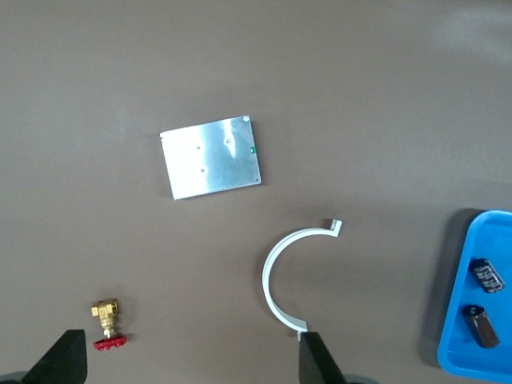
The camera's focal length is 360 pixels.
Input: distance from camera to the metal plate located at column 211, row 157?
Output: 52.4 cm
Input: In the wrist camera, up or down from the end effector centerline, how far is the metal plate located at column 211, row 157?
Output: 11.1 cm up
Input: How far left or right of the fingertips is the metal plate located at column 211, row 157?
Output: 0.3 cm right
